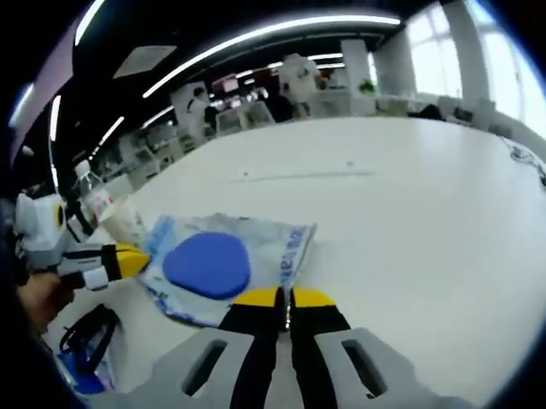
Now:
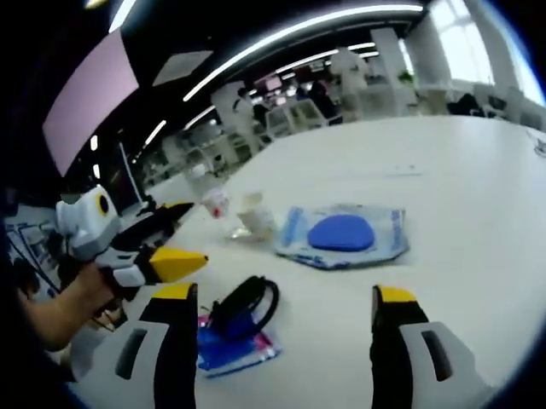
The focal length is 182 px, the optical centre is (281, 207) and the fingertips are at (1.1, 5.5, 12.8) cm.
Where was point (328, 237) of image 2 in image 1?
[186, 268]
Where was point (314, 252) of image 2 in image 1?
[165, 287]
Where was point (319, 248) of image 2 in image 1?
[173, 283]
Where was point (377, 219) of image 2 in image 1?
[265, 242]
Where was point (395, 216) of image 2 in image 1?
[295, 239]
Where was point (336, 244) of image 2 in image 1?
[193, 281]
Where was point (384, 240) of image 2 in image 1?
[264, 284]
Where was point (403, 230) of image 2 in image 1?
[300, 266]
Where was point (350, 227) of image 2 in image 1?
[218, 256]
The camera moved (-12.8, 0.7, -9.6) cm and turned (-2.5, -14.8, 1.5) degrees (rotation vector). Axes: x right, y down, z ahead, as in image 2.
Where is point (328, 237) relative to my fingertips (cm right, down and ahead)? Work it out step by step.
Same point in image 1: (186, 268)
Lens distortion: too large to triangulate
Estimated depth ≈ 27.9 cm
Right of the camera ≈ 7.6 cm
Down from the camera ≈ 4.7 cm
Offset = (right, down, depth) - fingertips = (7.6, 4.7, 27.9) - (1.1, 5.5, 12.8) = (6.5, -0.8, 15.1) cm
Would closing now pinch that exact spot? no
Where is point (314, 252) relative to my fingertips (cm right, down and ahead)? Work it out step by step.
Same point in image 1: (165, 287)
Lens distortion: too large to triangulate
Estimated depth ≈ 27.1 cm
Right of the camera ≈ 5.1 cm
Down from the camera ≈ 7.0 cm
Offset = (right, down, depth) - fingertips = (5.1, 7.0, 27.1) - (1.1, 5.5, 12.8) = (4.0, 1.5, 14.3) cm
Would closing now pinch that exact spot? no
